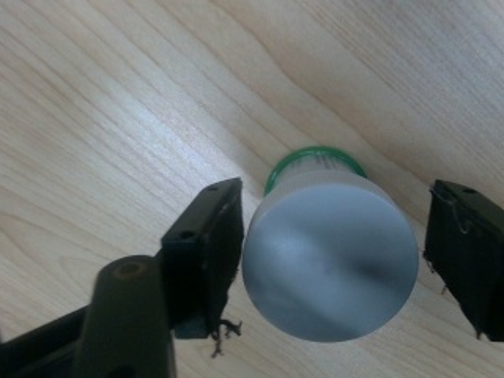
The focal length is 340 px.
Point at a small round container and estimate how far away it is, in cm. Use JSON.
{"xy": [331, 254], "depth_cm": 6.6}
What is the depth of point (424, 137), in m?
0.124
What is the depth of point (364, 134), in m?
0.123
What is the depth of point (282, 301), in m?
0.074
